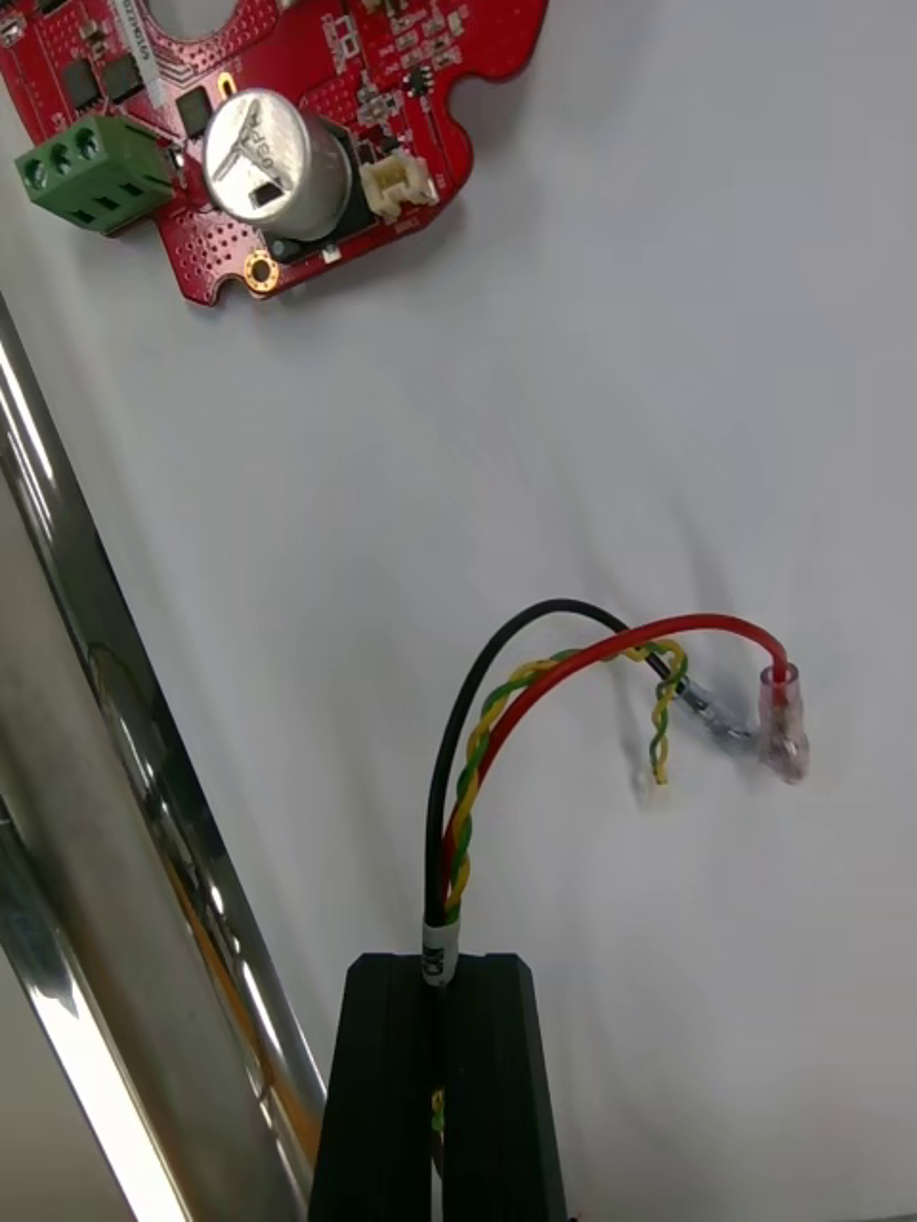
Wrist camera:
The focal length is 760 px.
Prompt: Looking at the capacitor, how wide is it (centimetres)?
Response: About 2.0 centimeters.

